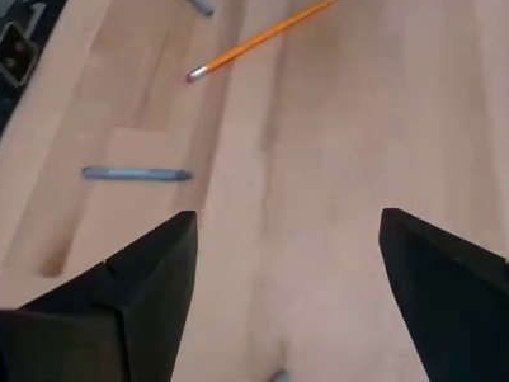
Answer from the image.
Prompt: Knock the grey-blue pen located at (100, 173) into the orange pencil located at (317, 6): which way does the orange pencil located at (317, 6) go on camera, left or right?
Response: right

Prompt: Told to pick the object farther left in the photo, which should the robot choose: the grey-blue pen located at (100, 173) or the orange pencil located at (317, 6)?
Response: the grey-blue pen

